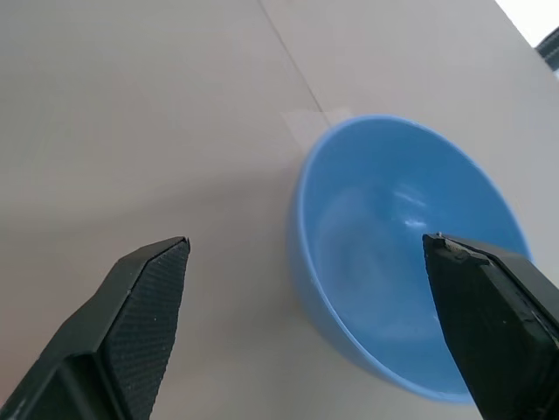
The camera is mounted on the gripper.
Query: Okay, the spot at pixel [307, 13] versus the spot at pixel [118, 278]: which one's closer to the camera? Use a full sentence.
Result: Of the spot at pixel [307, 13] and the spot at pixel [118, 278], nearest the camera position is the spot at pixel [118, 278].
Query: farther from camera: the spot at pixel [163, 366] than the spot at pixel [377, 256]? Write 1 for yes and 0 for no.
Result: 0
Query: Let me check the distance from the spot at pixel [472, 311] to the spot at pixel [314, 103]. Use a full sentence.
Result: The Euclidean distance from the spot at pixel [472, 311] to the spot at pixel [314, 103] measures 20.5 cm.
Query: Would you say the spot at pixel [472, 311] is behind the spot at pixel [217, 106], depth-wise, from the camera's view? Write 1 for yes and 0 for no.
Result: 0
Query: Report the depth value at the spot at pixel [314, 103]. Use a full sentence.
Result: The spot at pixel [314, 103] lies at roughly 25.2 cm from the camera.
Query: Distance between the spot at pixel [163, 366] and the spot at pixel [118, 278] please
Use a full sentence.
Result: The spot at pixel [163, 366] and the spot at pixel [118, 278] are 2.6 cm apart.
